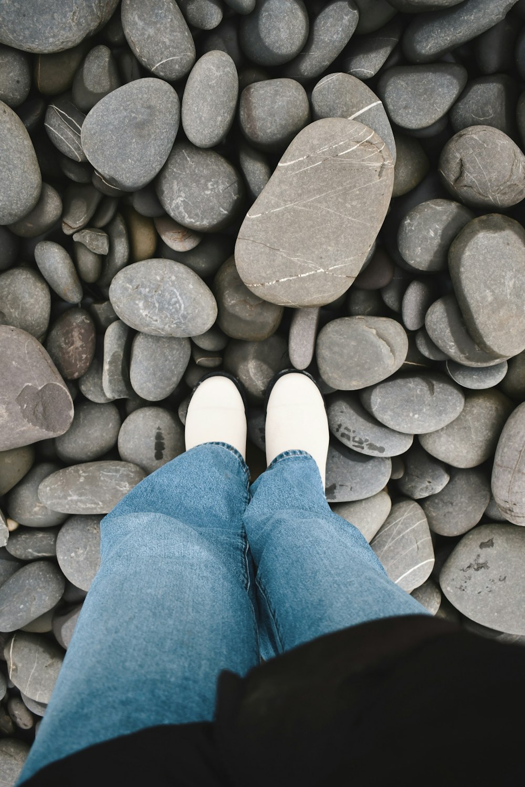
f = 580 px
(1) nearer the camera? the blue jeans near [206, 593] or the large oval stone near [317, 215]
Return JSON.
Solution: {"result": "blue jeans"}
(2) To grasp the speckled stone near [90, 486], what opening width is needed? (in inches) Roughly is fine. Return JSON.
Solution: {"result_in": 3}
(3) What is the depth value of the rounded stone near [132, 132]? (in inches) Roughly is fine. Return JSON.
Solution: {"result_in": 33}
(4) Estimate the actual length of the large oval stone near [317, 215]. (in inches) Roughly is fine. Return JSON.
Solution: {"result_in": 12}
